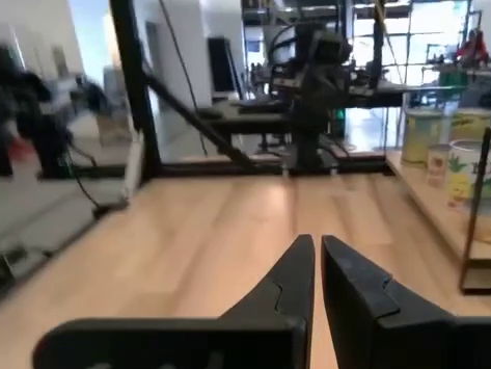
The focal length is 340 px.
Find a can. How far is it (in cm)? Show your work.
Pixel: (423, 120)
Opposite edges: (418, 165), (425, 109)
Apparent span = sqrt((425 - 418)^2 + (165 - 109)^2) = 56 px
Real span ≈ 9.9 cm
Distance = focal length * real span / apparent span = 340 * 9.9 / 56 = 60.1 cm
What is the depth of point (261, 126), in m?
1.132
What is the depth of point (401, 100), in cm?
111.6
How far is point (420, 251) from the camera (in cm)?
44.9
